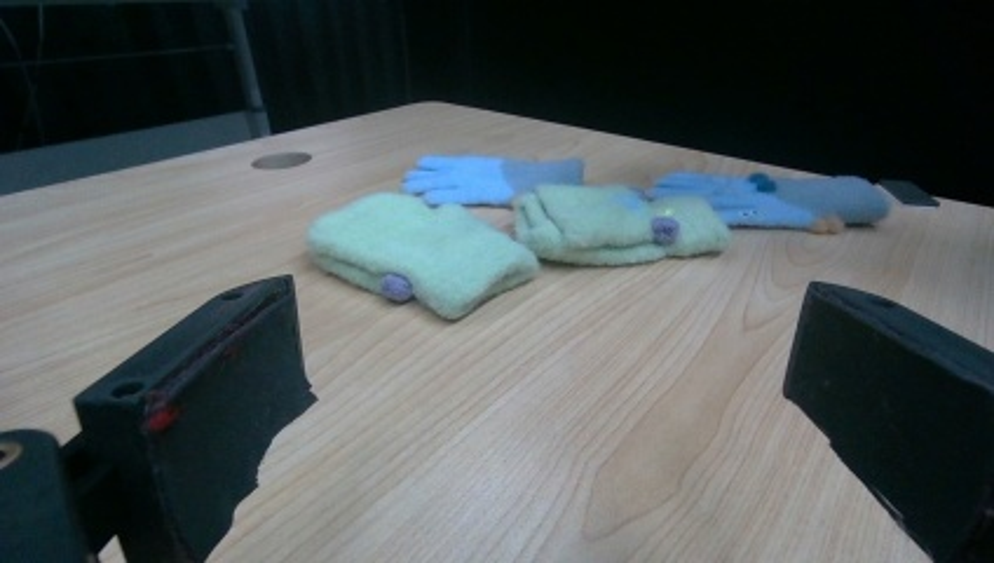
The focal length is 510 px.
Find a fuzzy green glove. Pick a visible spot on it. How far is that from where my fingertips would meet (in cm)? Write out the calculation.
Where the fingertips would meet: at (540, 315), depth ≈ 11.4 cm
Fuzzy green glove: at (416, 252), depth ≈ 25.0 cm
Ahead = object depth - fingertip depth = 25.0 - 11.4 = 13.6 cm
Right of the fingertips ≈ -4.9 cm
Down from the fingertips ≈ -2.2 cm
Distance = sqrt(ahead^2 + right^2 + down^2) = sqrt(13.6^2 + (-4.9)^2 + (-2.2)^2) = 14.6 cm
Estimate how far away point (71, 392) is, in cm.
19.2
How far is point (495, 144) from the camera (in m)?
0.475
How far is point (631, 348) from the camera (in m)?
0.212
